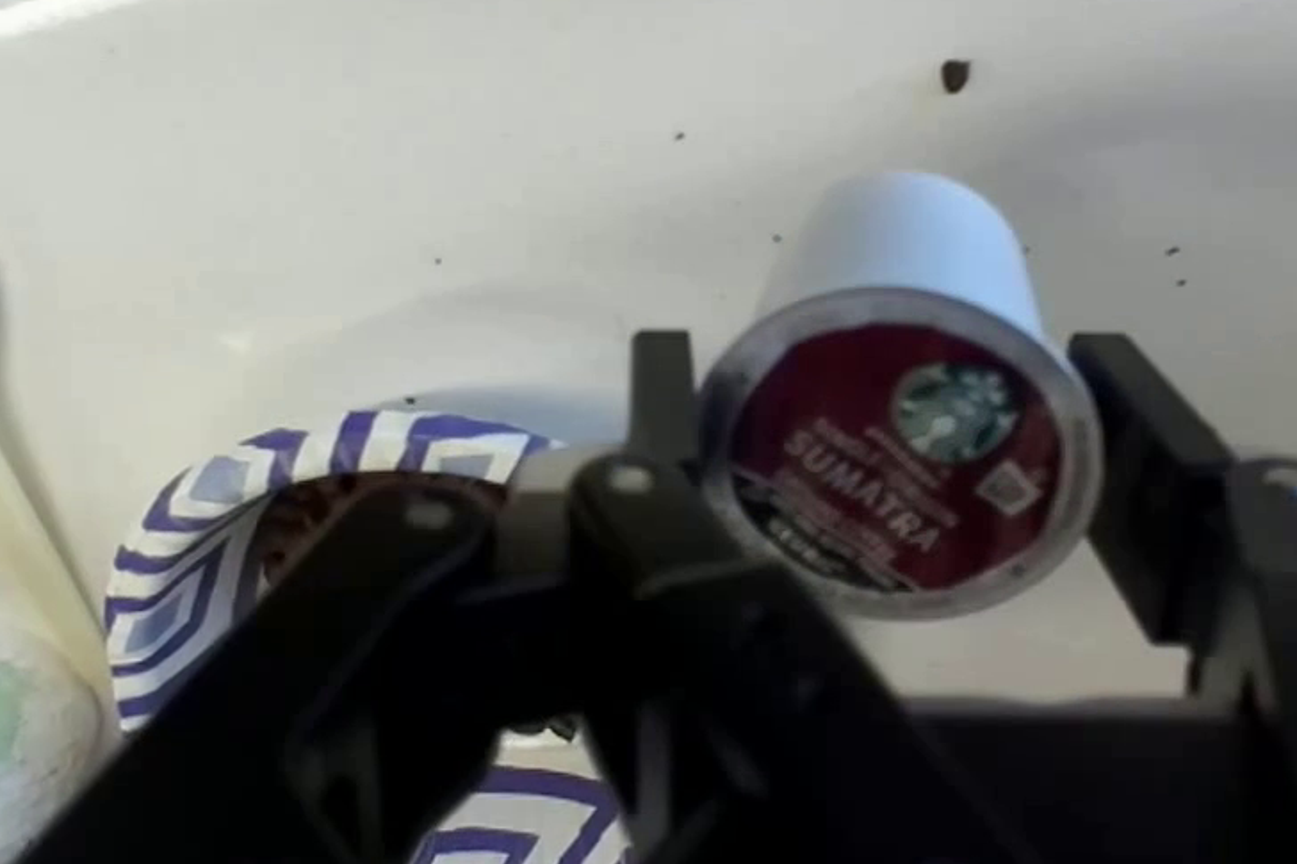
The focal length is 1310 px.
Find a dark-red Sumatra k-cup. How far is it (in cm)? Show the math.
Pixel: (900, 435)
Edge pixels: (763, 303), (1089, 521)
Size in the image = √((1089 - 763)² + (521 - 303)²) = 392 px
True size ≈ 4.4 cm
Depth = focal length × true size / size in the image = 1310 × 4.4 / 392 = 14.7 cm
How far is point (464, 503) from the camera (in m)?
0.119
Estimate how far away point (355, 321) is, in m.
0.271
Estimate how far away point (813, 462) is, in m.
0.149
